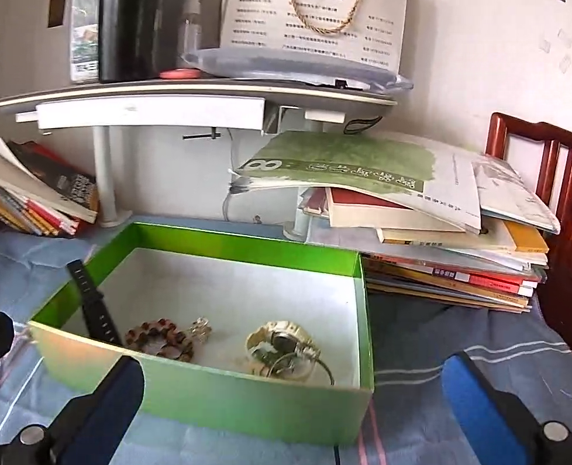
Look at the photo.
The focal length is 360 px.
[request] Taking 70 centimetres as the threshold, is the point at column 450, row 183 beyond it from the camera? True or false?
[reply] false
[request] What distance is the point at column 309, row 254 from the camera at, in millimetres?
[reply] ~398 millimetres
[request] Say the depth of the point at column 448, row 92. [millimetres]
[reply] ~547 millimetres
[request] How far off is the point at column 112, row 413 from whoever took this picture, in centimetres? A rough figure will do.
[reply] ~8 centimetres
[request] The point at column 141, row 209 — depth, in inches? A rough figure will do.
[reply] ~26 inches
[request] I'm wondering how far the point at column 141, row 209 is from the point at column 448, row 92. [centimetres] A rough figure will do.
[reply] ~60 centimetres
